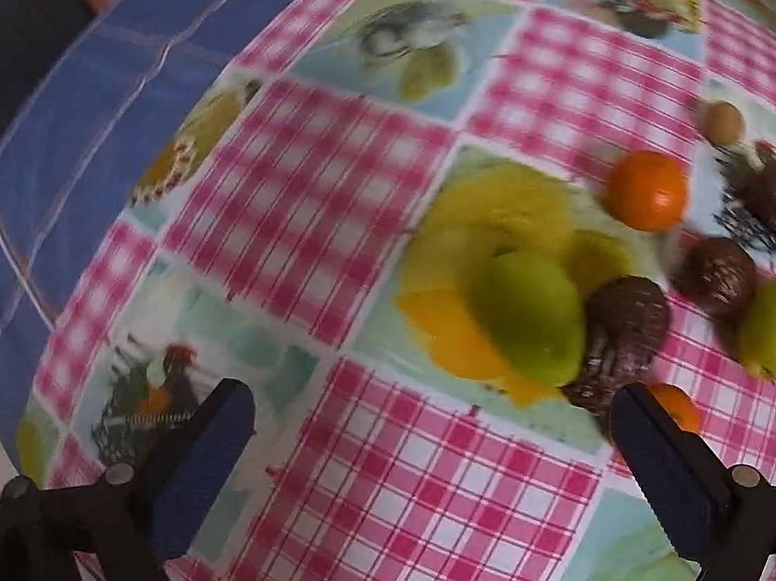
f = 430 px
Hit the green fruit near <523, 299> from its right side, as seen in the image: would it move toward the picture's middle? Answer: Yes
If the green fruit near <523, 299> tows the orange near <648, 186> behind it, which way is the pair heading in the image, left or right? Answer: Left
